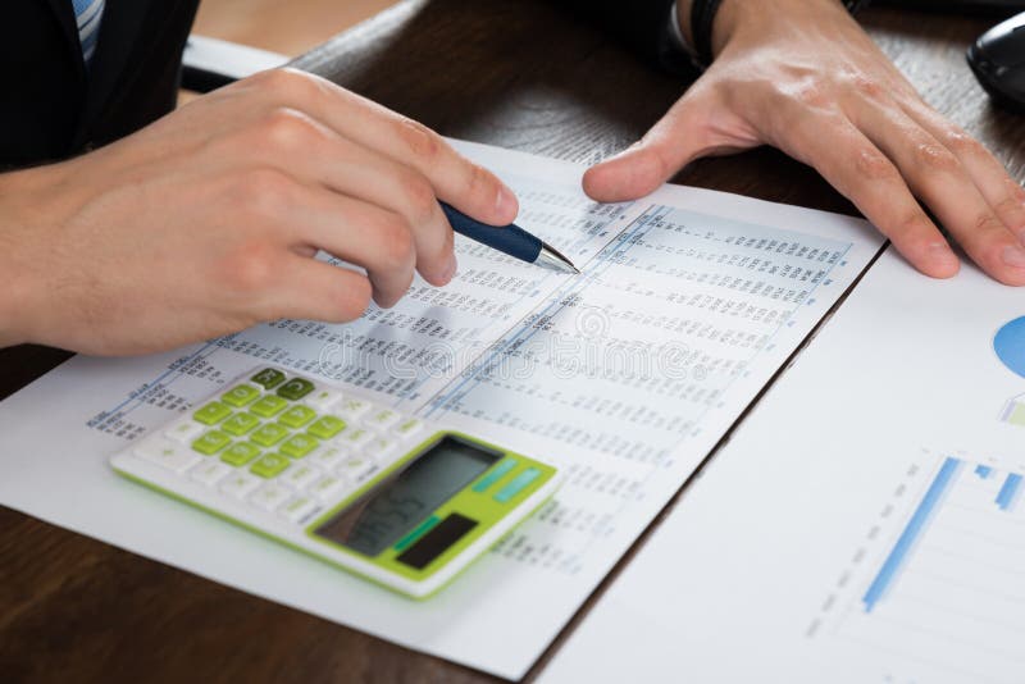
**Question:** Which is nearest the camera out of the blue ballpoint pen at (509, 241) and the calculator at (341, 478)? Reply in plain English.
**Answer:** Between the blue ballpoint pen at (509, 241) and the calculator at (341, 478), the lens is nearest to the calculator.

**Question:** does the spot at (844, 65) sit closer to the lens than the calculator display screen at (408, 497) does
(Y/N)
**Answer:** N

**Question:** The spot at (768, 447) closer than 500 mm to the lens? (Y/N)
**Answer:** N

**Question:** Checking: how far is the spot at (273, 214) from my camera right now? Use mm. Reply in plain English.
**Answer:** The range from the camera to the spot at (273, 214) is 619 mm.

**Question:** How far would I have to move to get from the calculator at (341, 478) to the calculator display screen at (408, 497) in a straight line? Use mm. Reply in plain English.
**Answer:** The Euclidean distance from the calculator at (341, 478) to the calculator display screen at (408, 497) measures 24 mm.

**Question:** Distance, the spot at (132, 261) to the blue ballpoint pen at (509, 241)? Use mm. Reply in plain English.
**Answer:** distance from the spot at (132, 261) to the blue ballpoint pen at (509, 241) is roughly 153 mm

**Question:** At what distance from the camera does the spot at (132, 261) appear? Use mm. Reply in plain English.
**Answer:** The camera sees the spot at (132, 261) at a depth of 625 mm.

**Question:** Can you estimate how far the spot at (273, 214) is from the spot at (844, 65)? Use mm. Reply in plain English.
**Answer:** Taking depth into account, the spot at (844, 65) and the spot at (273, 214) are 313 mm apart.

